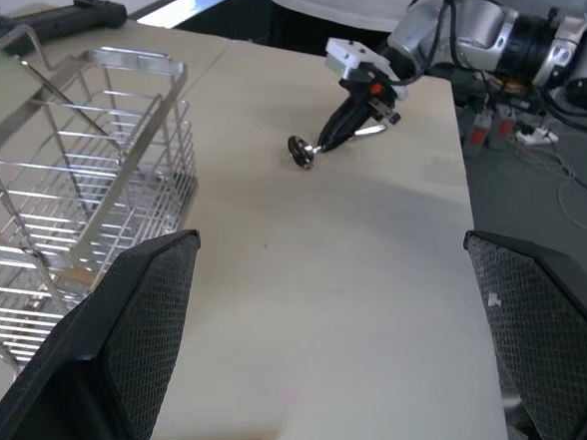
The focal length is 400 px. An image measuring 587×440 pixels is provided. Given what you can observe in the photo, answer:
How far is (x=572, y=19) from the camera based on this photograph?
355 mm

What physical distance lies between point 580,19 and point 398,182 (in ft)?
0.730

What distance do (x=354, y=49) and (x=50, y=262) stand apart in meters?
0.339

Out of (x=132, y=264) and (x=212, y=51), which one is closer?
(x=132, y=264)

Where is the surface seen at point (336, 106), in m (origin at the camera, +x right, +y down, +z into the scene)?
(0.060, -0.159, 0.547)

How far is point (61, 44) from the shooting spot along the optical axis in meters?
0.616

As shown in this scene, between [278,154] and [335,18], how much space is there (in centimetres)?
45.9

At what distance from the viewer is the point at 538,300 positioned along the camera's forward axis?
0.072 m

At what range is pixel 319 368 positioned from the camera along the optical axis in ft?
0.923

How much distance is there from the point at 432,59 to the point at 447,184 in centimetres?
13.9

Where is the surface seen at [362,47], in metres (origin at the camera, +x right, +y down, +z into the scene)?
(0.072, -0.180, 0.406)

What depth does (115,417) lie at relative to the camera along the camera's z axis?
6.2 centimetres

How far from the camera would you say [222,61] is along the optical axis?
632 mm

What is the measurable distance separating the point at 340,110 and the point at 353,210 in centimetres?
12.2

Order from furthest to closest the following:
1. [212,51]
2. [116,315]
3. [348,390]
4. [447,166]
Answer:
1. [212,51]
2. [447,166]
3. [348,390]
4. [116,315]

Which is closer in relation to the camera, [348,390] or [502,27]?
[348,390]

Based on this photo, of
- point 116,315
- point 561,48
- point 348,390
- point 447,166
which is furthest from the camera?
point 447,166

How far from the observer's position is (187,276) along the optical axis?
3.66 inches

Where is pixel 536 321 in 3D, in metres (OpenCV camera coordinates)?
(0.046, 0.019, 0.073)

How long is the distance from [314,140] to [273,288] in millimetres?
226

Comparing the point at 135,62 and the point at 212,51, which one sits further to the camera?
the point at 212,51

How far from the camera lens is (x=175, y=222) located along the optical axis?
34.0 cm

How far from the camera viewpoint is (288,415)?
0.257 meters
